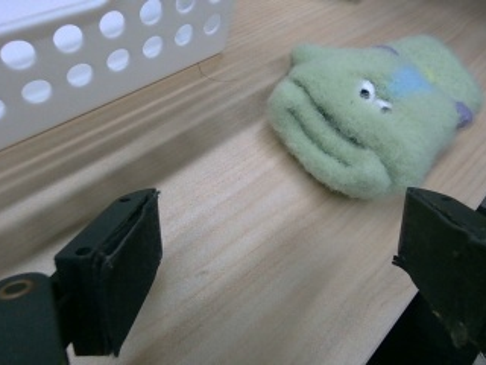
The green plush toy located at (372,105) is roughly 8.4cm across.
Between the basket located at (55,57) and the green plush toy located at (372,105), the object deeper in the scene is the green plush toy.
